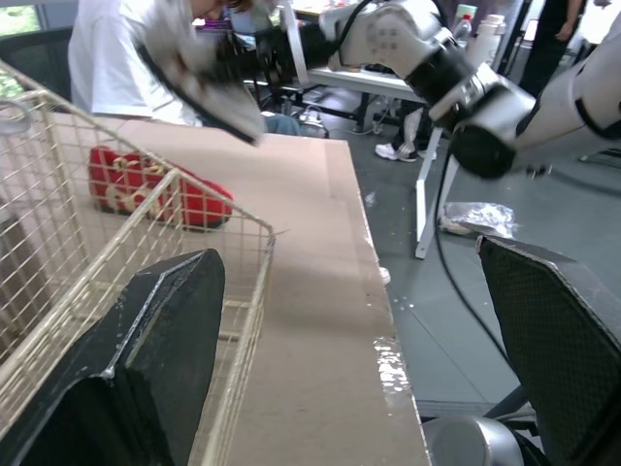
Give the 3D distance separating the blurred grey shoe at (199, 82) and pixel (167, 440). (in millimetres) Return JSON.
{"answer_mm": 330}
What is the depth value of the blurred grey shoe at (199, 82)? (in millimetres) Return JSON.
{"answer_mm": 336}
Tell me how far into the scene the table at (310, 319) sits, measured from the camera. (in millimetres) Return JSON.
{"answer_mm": 330}
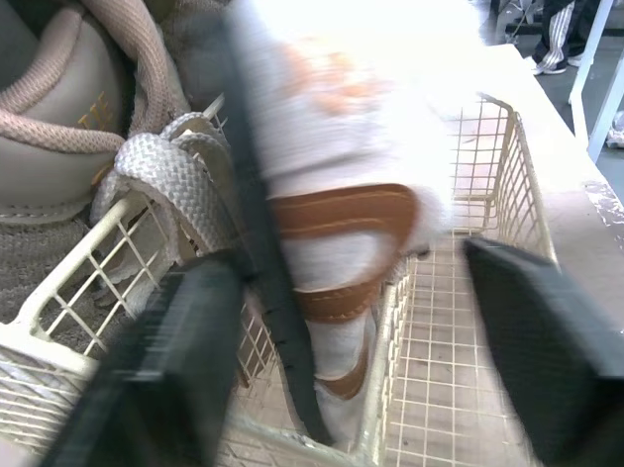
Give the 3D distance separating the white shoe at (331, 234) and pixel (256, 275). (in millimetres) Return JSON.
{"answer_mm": 21}
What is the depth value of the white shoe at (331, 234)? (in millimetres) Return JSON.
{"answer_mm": 84}
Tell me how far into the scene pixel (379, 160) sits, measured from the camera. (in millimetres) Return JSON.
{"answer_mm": 79}
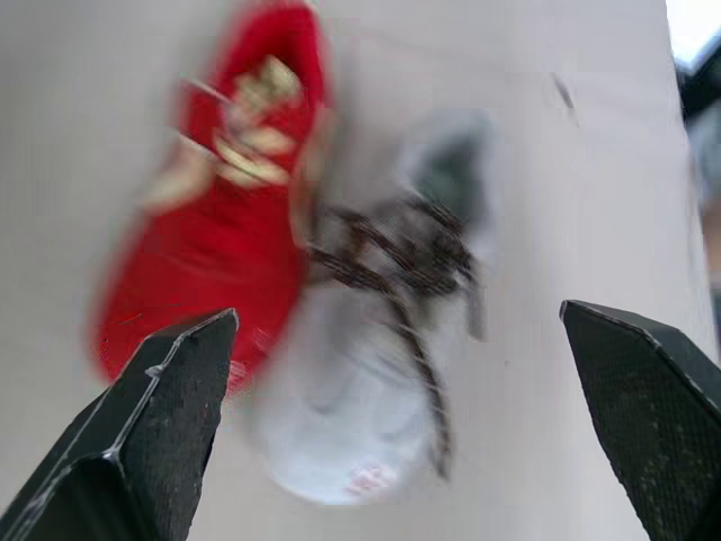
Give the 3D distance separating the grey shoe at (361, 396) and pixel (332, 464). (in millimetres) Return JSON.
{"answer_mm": 26}
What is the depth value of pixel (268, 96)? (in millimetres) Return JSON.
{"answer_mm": 200}
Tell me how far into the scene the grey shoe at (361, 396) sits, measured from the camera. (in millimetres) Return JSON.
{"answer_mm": 164}
